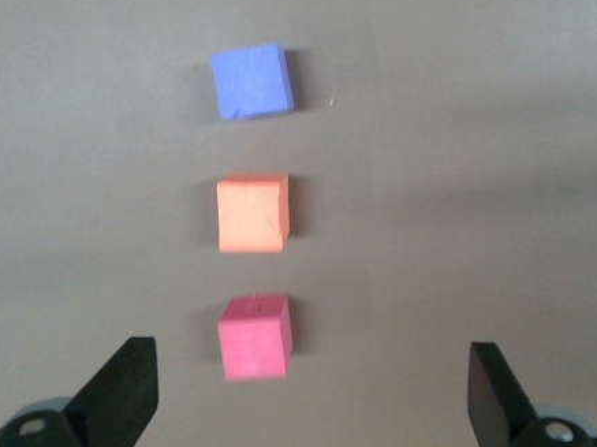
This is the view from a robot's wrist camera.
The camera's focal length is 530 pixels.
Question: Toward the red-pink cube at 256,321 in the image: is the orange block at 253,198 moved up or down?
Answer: down

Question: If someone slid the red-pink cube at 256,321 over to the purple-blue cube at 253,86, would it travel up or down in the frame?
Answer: up

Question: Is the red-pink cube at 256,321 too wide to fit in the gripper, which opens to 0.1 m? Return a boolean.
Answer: False

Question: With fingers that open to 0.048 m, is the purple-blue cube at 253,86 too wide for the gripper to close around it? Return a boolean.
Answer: True

